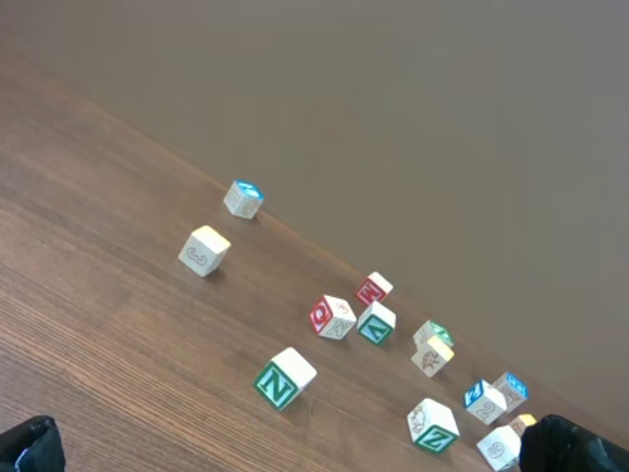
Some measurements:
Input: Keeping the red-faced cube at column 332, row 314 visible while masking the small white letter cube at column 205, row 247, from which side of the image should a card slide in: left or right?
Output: left
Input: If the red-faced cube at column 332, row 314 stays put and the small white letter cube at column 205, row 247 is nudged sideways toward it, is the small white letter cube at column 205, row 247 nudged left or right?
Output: right
